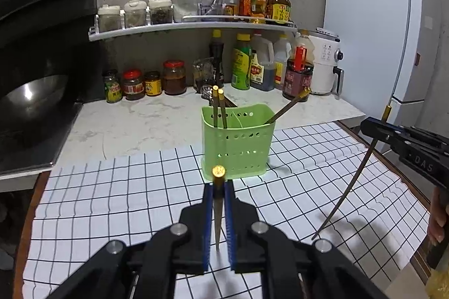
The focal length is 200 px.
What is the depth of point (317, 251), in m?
0.061
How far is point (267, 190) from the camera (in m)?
0.402
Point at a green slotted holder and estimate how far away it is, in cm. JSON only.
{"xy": [239, 147], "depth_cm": 38.9}
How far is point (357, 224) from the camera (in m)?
0.312
